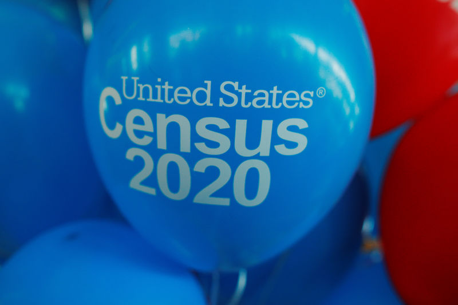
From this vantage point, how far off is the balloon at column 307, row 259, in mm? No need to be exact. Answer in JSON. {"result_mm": 459}
